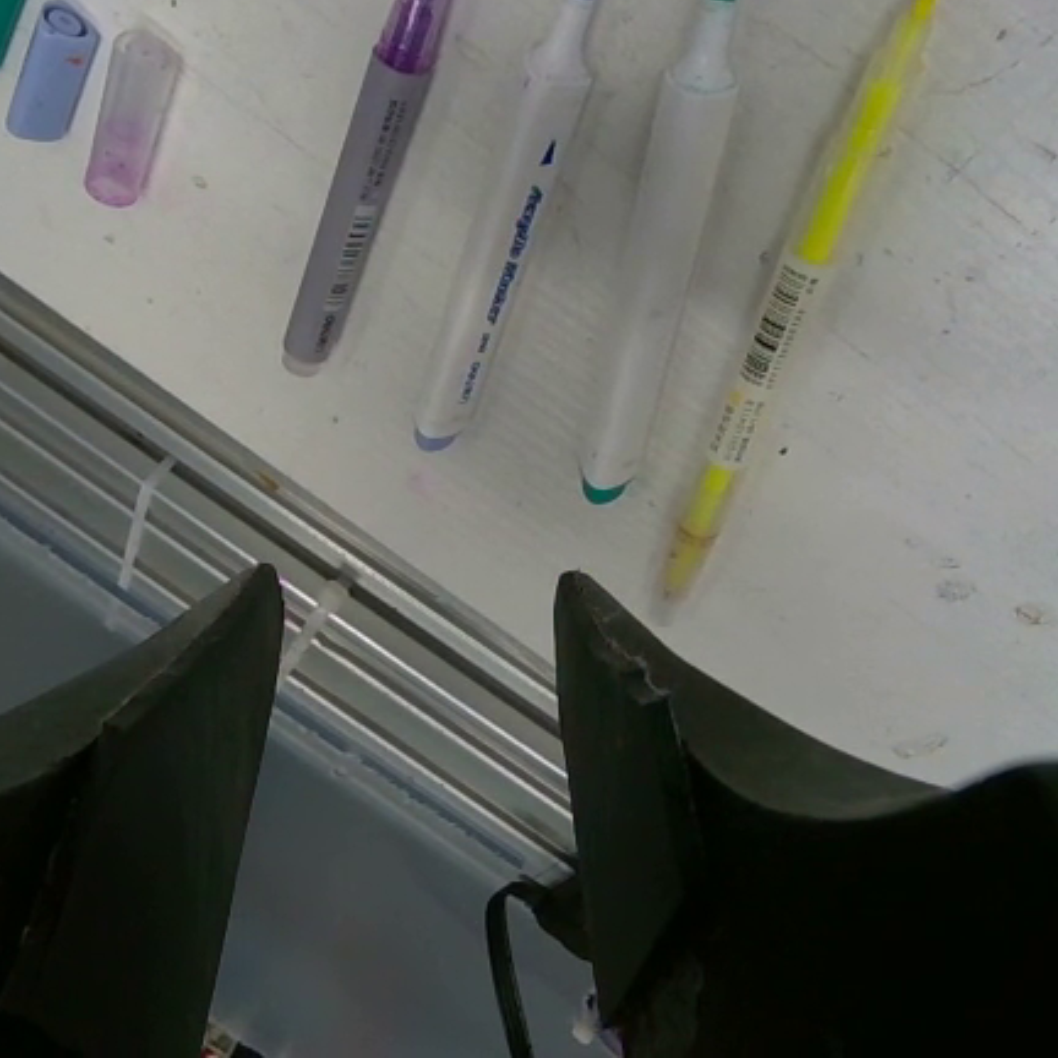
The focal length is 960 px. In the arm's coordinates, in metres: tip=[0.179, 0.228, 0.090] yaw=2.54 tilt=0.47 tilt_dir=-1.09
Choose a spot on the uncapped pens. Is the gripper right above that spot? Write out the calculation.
Uncapped pens: pixel (515, 202)
Spot straight below the gripper: (578, 354)
Offset right in the picture ~ -0.012 m
Offset up in the picture ~ 0.037 m
Picture right, in the arm's axes = (cos(yaw), sin(yaw)) = (cos(2.54), sin(2.54)) = (-0.824, 0.566)
Picture up, in the arm's axes = (-sin(yaw), cos(yaw)) = (-0.566, -0.824)
Move = offset right * picture right + offset up * picture up = -0.012 * (-0.824, 0.566) + 0.037 * (-0.566, -0.824) = (-0.011, -0.037) m
Goal = tip + move = (0.179, 0.228) + (-0.011, -0.037) = (0.168, 0.191) m
Distance to move = sqrt((-0.011)**2 + (-0.037)**2) = 0.039 m
Lined up (within 0.02 m)? 0.039 >= 0.02, so no
